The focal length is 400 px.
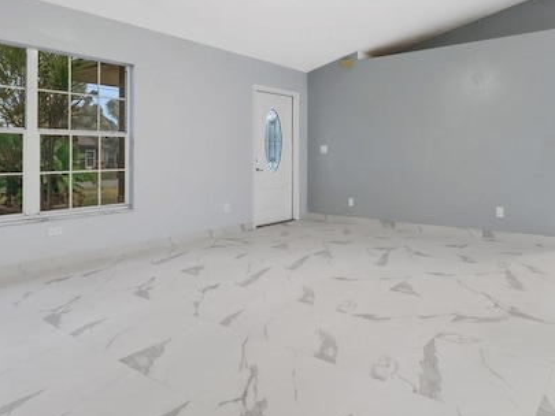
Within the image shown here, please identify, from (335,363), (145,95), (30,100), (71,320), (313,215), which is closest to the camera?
(335,363)

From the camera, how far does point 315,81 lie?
6693mm

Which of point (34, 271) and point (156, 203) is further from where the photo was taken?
point (156, 203)

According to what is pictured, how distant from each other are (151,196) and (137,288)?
65.3 inches

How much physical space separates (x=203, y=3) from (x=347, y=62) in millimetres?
2743

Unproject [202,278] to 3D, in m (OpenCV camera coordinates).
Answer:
(-0.65, 0.62, 3.73)

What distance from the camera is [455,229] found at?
5.39 m

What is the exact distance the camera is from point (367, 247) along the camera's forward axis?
4812 millimetres

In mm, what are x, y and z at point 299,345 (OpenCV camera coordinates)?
(137, 783, 2352)

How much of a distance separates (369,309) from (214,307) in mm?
1112

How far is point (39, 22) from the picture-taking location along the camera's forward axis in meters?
3.92

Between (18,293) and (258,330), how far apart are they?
7.01 feet

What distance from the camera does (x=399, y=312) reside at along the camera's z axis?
2.75 m

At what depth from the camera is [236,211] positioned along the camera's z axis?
5.90 meters

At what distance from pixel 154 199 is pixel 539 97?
489 cm

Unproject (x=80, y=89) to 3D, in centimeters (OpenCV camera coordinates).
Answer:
(-209, -128, 447)

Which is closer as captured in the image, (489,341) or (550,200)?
(489,341)

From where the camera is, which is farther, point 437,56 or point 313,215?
point 313,215

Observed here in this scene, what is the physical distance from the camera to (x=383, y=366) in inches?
82.0

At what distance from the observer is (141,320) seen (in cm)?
283

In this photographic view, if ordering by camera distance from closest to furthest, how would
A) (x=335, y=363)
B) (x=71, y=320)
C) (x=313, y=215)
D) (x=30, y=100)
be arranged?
(x=335, y=363)
(x=71, y=320)
(x=30, y=100)
(x=313, y=215)

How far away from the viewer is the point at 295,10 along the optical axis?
15.0 feet

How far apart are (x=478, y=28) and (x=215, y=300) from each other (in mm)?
5383
